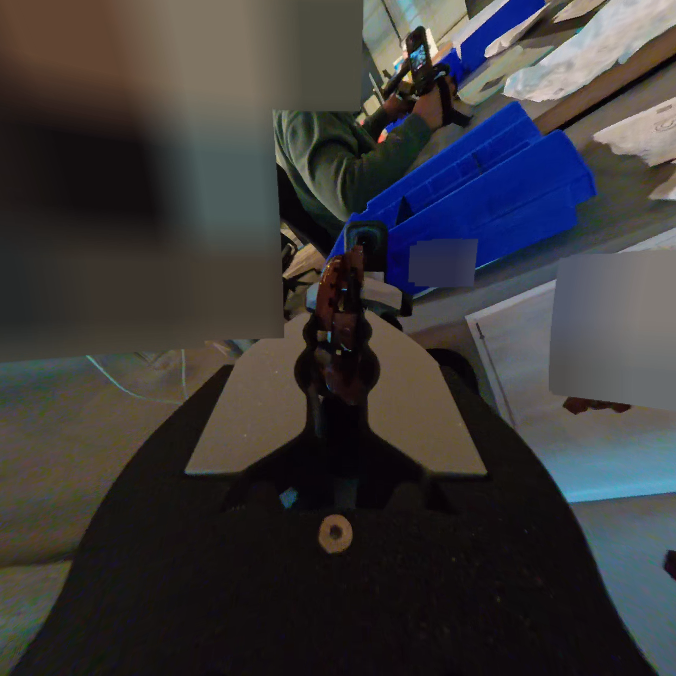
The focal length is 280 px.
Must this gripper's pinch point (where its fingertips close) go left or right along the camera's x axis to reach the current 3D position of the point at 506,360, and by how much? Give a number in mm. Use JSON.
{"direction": "right", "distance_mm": 153}

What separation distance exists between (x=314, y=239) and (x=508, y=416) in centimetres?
89.5

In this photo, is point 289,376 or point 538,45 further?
point 538,45

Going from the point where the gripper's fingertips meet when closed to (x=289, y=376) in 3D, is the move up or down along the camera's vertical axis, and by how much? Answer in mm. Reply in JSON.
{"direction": "down", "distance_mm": 22}

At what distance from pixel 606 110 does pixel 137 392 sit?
69.5cm

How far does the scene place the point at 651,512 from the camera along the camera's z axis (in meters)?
0.15

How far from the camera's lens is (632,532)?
147 millimetres

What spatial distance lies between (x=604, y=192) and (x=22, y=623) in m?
0.56

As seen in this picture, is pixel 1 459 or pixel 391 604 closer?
pixel 391 604

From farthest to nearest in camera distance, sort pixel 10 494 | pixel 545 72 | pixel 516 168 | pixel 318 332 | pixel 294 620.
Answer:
pixel 545 72, pixel 516 168, pixel 10 494, pixel 318 332, pixel 294 620

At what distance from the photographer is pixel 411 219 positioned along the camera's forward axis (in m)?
0.32

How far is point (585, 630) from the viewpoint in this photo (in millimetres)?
40

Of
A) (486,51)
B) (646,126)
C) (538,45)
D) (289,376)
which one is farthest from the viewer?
(486,51)

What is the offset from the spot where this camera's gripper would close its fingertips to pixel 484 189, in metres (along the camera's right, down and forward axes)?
(0.147, -0.138, 0.140)

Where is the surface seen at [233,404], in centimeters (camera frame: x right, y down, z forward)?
(-2.9, 1.9, 7.9)

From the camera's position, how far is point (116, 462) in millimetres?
194

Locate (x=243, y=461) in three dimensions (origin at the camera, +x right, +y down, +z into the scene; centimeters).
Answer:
(-2.2, 2.8, 6.5)

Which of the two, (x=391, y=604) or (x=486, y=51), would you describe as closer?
(x=391, y=604)

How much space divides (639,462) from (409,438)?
17.8 cm

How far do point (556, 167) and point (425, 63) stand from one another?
1.788 ft

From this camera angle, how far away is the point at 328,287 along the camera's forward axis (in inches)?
5.22

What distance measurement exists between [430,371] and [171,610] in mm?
79

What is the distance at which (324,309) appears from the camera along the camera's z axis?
129mm

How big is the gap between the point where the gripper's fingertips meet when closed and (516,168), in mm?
254

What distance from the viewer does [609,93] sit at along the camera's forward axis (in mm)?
419

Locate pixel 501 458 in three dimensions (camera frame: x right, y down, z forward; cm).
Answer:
(3.8, 2.8, 6.6)

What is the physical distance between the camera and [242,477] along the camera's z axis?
6.2 centimetres
